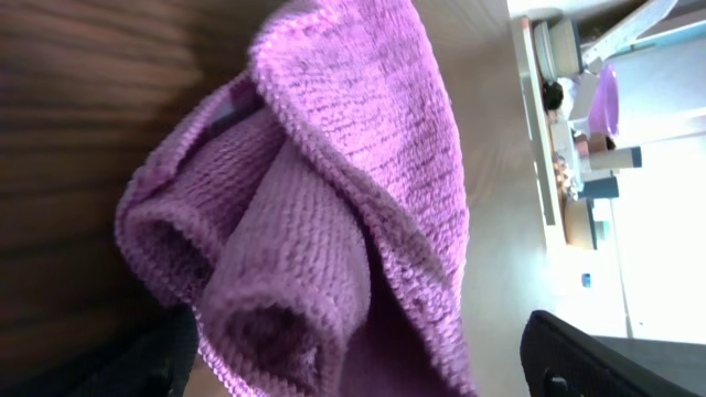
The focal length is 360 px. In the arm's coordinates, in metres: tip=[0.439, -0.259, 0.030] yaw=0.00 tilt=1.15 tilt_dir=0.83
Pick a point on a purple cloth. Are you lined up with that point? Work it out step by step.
Purple cloth: pixel (292, 221)
Going straight down, the gripper lands at: (352, 325)
Gap right in the image ≈ -0.033 m
Gap up in the image ≈ 0.021 m
Image right, in the arm's axes = (cos(yaw), sin(yaw)) = (cos(0.00), sin(0.00)) = (1.000, 0.000)
Image up, in the arm's axes = (-sin(yaw), cos(yaw)) = (0.000, 1.000)
Move = gap right × image right + gap up × image up = -0.033 × (1.000, 0.000) + 0.021 × (0.000, 1.000) = (-0.033, 0.021) m
New position = tip + move = (0.439, -0.259) + (-0.033, 0.021) = (0.406, -0.238) m
Length of the move = √((-0.033)² + 0.021²) = 0.039 m
Lined up (within 0.02 m)? 0.039 ≥ 0.02, so no
